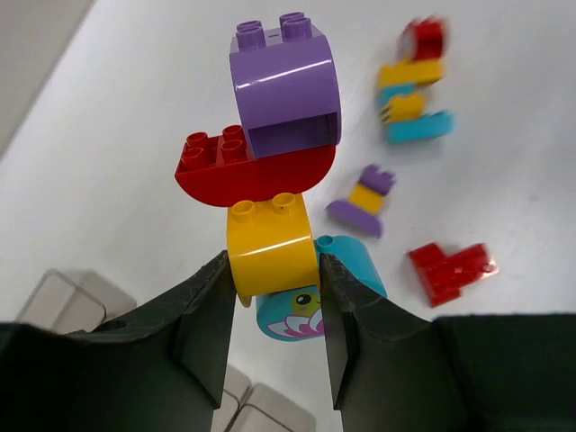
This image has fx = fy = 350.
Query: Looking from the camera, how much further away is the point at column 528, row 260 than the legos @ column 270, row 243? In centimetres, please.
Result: around 23.7 centimeters
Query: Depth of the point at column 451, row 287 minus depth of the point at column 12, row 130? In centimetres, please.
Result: around -9.2 centimeters
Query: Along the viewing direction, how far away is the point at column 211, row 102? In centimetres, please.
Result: around 42.0 centimeters
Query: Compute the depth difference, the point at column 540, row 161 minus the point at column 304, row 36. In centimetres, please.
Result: around 25.9 centimeters
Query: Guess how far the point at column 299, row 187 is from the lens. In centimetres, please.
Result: around 14.5 centimeters
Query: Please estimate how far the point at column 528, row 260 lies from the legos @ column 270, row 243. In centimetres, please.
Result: around 35.3 centimeters
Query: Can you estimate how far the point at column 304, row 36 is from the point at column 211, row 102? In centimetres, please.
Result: around 32.6 centimeters
